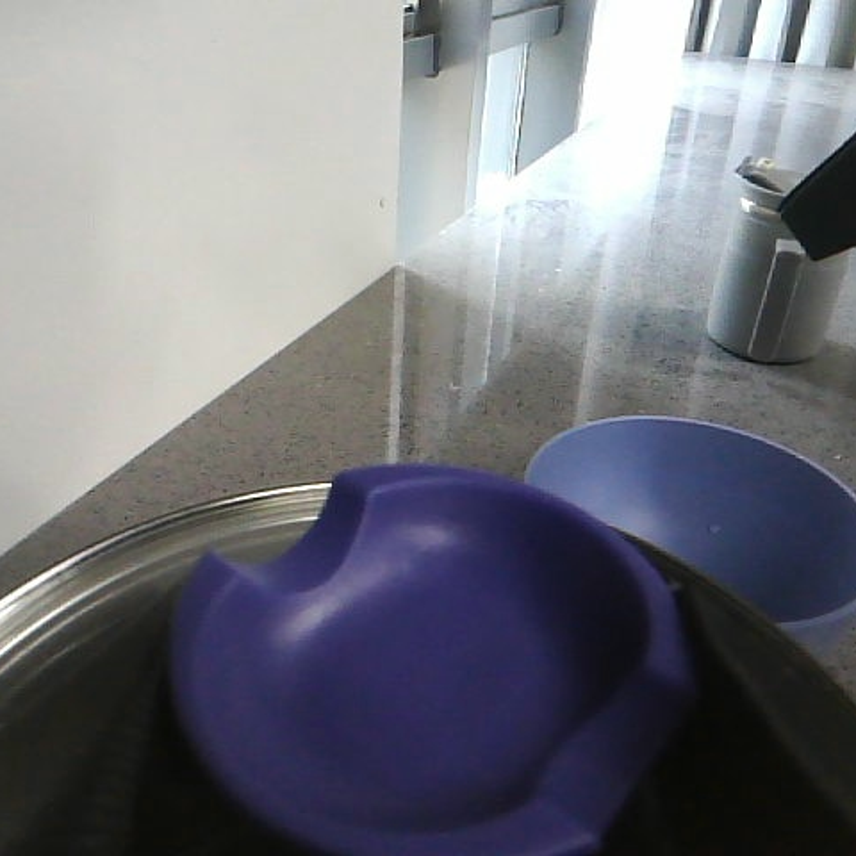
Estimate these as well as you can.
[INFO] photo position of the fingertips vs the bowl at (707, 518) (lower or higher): lower
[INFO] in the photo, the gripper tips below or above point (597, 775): above
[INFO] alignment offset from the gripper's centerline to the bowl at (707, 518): 14.0 cm right and 14.4 cm down
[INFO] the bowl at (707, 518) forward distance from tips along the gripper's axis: 29.6 cm
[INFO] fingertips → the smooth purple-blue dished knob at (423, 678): 1.4 cm
